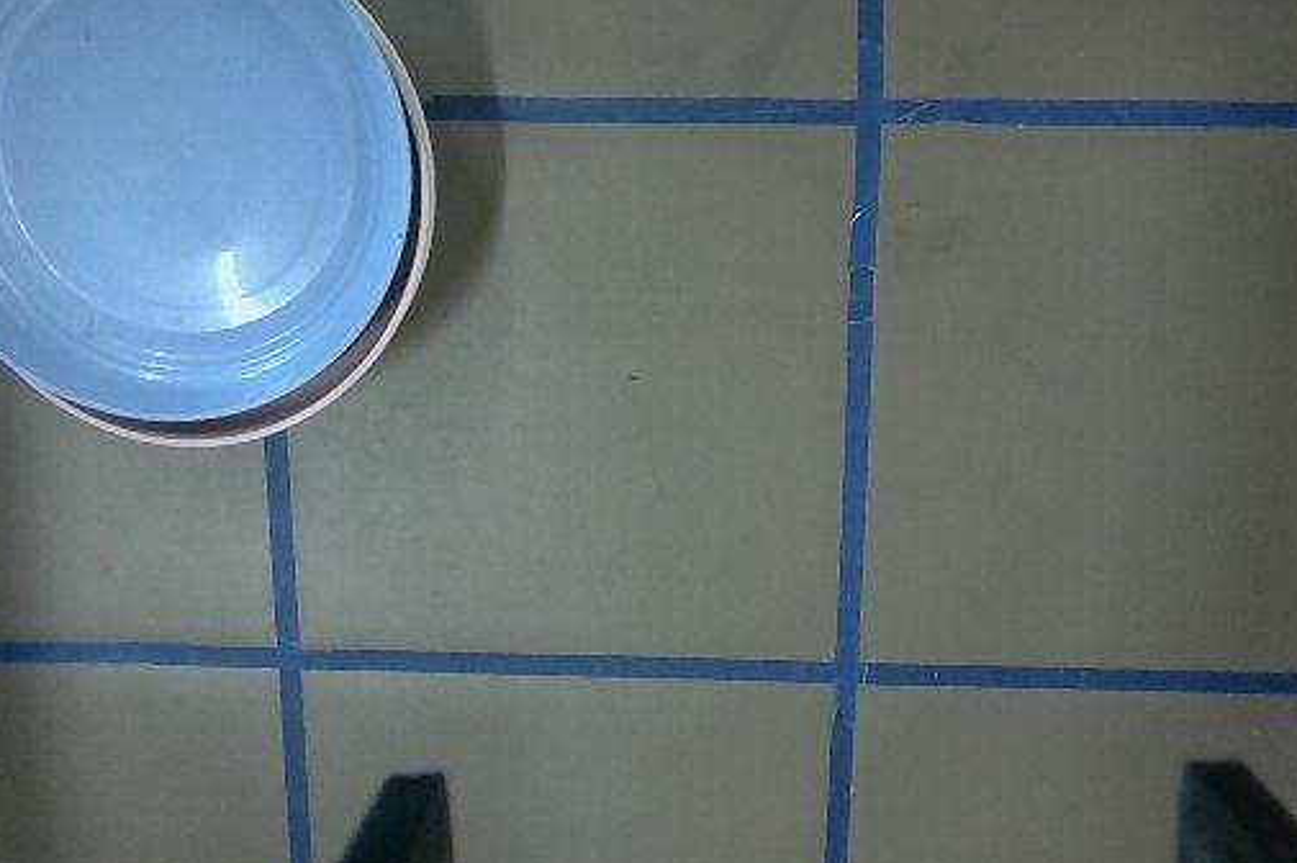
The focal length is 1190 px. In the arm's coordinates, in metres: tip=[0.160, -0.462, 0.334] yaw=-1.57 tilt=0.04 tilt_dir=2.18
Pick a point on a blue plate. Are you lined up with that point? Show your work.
Blue plate: pixel (152, 152)
Spot straight below the gripper: (778, 406)
Gap right in the image ≈ -0.248 m
Gap up in the image ≈ 0.108 m
Image right, in the arm's axes = (cos(yaw), sin(yaw)) = (cos(-1.57), sin(-1.57)) = (0.001, -1.000)
Image up, in the arm's axes = (-sin(yaw), cos(yaw)) = (1.000, 0.001)
Move = gap right × image right + gap up × image up = -0.248 × (0.001, -1.000) + 0.108 × (1.000, 0.001) = (0.108, 0.248) m
Target = tip + move = (0.160, -0.462) + (0.108, 0.248) = (0.268, -0.214) m
Distance to move = √(0.108² + 0.248²) = 0.270 m
Lined up (within 0.02 m)? 0.270 ≥ 0.02, so no
